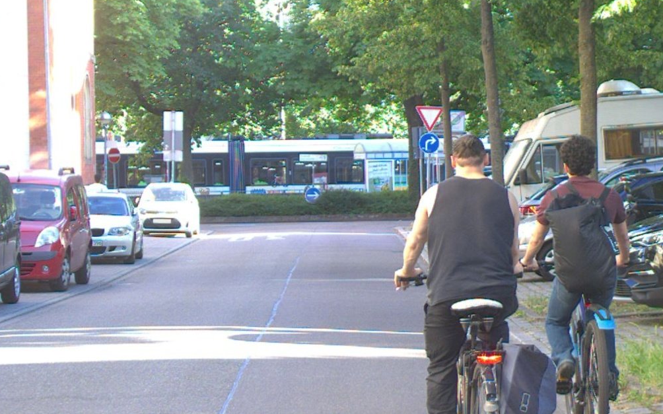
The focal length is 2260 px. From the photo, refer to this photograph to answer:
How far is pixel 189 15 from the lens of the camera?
7494 cm

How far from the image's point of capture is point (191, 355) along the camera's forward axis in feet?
63.0

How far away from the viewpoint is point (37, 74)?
203 feet

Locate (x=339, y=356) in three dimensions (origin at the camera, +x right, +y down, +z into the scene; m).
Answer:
(0.07, 1.25, 19.04)

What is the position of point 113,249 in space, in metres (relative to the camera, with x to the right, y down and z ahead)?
(-3.57, 0.70, 37.18)

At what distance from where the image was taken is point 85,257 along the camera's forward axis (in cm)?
3383

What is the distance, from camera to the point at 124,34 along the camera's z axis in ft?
250

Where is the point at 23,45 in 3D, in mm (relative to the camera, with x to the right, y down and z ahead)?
(-8402, -4378, 61904)

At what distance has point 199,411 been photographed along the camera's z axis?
48.3ft

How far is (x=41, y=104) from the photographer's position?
6193 centimetres

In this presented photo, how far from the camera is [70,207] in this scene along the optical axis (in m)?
35.6

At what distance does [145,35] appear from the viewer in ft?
240
